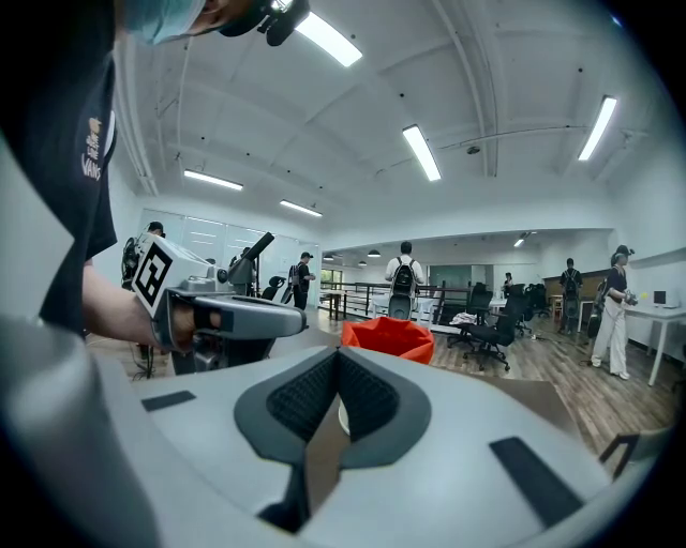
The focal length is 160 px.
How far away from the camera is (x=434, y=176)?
2.156 metres

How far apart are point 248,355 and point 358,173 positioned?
4288 millimetres

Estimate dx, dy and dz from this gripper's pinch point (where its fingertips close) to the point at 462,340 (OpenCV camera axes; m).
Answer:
(2.147, 1.215, 2.217)

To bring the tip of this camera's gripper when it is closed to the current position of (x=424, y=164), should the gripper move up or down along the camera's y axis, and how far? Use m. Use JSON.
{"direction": "up", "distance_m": 1.581}

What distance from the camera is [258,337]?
132mm

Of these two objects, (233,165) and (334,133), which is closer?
(334,133)

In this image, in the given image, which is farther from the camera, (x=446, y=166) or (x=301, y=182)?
(x=301, y=182)

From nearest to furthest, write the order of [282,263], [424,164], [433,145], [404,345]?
[404,345] → [424,164] → [433,145] → [282,263]

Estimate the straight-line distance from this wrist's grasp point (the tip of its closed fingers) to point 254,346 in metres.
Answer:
0.116

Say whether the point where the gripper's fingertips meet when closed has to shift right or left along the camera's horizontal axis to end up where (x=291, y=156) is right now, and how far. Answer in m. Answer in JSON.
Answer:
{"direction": "left", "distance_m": 1.124}

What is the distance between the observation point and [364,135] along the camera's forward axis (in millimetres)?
2480

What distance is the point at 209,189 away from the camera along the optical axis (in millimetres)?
3338

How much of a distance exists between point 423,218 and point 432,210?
11.33 inches

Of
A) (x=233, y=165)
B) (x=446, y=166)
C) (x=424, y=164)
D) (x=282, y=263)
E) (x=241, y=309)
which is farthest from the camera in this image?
(x=282, y=263)

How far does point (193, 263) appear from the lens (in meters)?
0.137

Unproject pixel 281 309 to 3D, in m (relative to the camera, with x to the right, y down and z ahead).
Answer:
(-0.056, 0.038, 0.143)

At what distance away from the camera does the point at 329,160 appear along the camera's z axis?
10.605 ft

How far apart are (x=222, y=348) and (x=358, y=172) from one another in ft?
14.008

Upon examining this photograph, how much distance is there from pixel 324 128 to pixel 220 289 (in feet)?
11.258

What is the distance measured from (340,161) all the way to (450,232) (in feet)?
9.628

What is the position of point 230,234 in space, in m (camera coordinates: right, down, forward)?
(-2.977, -0.930, 3.832)

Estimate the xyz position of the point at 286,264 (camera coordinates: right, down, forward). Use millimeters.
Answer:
(-1747, -141, 5032)

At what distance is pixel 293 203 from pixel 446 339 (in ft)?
14.891

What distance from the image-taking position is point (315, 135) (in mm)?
2546

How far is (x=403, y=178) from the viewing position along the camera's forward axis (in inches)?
136.78

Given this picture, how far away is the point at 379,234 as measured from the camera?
4.410 meters
